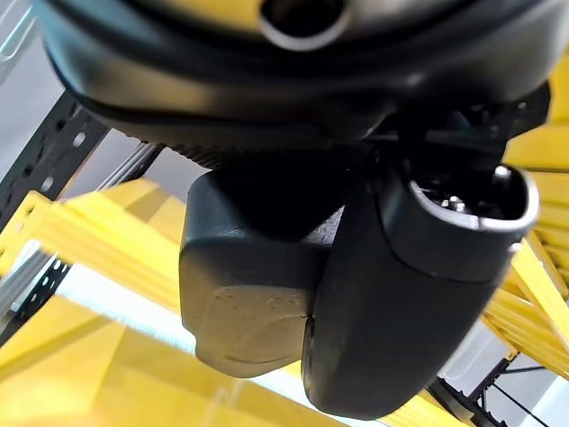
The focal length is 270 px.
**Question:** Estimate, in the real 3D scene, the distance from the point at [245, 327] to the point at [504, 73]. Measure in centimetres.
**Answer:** The actual distance between the point at [245, 327] and the point at [504, 73] is close to 10.1 cm.

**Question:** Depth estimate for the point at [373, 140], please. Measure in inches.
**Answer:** From the lens, the point at [373, 140] is about 2.5 in away.

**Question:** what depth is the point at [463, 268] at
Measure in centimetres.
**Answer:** In camera coordinates, the point at [463, 268] has a depth of 5.8 cm.

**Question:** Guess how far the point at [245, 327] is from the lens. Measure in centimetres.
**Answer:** The camera is separated from the point at [245, 327] by 10.0 cm.

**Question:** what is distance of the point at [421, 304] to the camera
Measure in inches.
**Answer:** The point at [421, 304] is at a depth of 2.5 in.

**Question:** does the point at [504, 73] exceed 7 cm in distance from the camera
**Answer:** No

